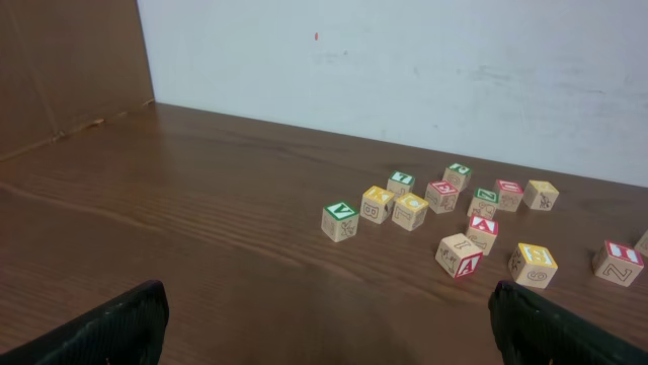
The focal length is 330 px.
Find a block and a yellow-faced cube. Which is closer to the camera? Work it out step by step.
Block: pixel (532, 263), depth ≈ 31.7 cm
Yellow-faced cube: pixel (541, 193), depth ≈ 44.1 cm
Comparison: 31.7 < 44.1
Closer to the camera: block
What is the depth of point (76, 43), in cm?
52.3
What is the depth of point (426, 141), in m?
0.600
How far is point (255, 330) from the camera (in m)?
0.267
